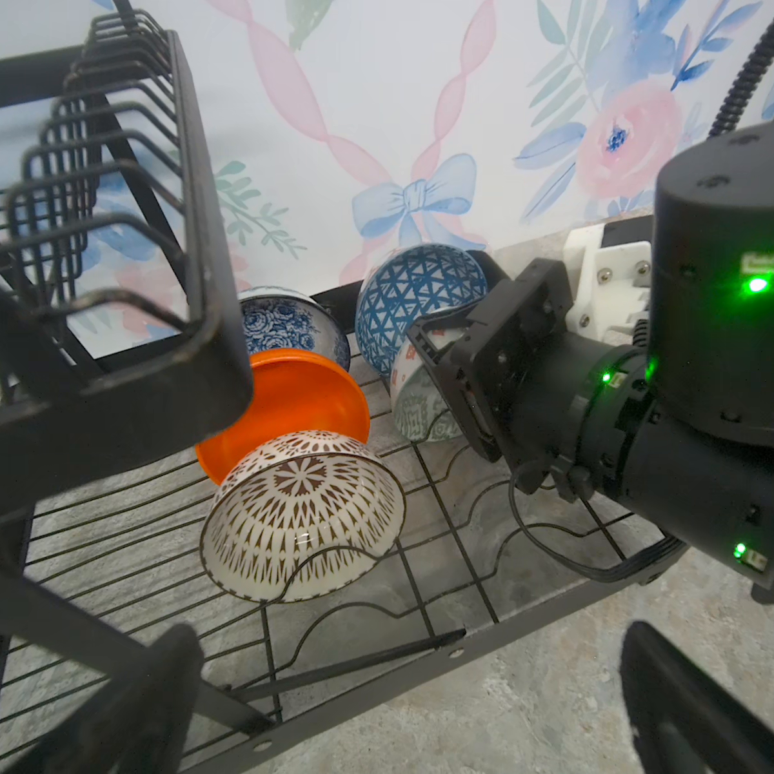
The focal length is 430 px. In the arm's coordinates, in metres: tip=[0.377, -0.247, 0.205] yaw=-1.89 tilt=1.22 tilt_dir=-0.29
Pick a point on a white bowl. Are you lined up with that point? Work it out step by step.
White bowl: pixel (302, 517)
Spot straight below the gripper: (431, 759)
Offset right in the picture ≈ -0.080 m
Offset up in the picture ≈ 0.119 m
Picture right, in the arm's axes = (cos(yaw), sin(yaw)) = (cos(-1.89), sin(-1.89)) = (-0.314, -0.949)
Picture up, in the arm's axes = (-sin(yaw), cos(yaw)) = (0.949, -0.314)
Move = offset right * picture right + offset up * picture up = -0.080 * (-0.314, -0.949) + 0.119 * (0.949, -0.314) = (0.138, 0.039) m
New position = tip + move = (0.377, -0.247) + (0.138, 0.039) = (0.515, -0.208) m
Length of the move = sqrt(0.138^2 + 0.039^2) = 0.143 m
Lined up (within 0.02 m)? 0.143 >= 0.02, so no
